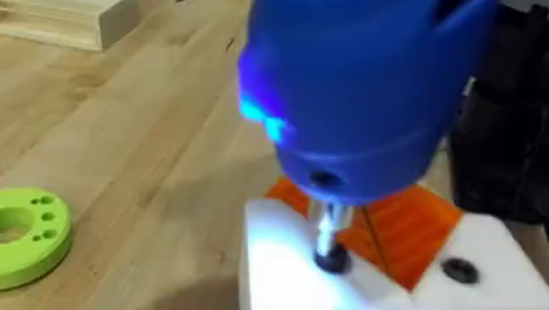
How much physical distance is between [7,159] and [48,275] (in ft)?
0.493

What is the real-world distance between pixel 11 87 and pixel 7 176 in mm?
168

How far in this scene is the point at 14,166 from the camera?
42.5cm

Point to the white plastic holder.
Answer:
(308, 290)

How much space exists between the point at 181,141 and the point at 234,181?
0.078m

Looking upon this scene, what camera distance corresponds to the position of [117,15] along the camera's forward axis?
64.4 cm

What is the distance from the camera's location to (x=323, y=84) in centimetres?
11.1

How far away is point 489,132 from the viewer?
1.573ft

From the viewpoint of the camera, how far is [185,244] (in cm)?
37.6

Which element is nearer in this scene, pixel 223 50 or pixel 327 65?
pixel 327 65

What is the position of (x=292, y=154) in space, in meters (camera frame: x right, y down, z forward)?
(0.004, 0.000, 0.106)

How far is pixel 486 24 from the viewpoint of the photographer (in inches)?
4.47

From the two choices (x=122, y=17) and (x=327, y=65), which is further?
(x=122, y=17)

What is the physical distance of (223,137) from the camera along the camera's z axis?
19.51 inches

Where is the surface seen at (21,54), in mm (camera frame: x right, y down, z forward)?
(-324, -129, 604)

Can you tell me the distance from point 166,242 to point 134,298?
54 mm

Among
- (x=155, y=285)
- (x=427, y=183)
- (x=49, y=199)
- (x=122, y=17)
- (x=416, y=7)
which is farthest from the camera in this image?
(x=122, y=17)

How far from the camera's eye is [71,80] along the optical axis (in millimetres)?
559
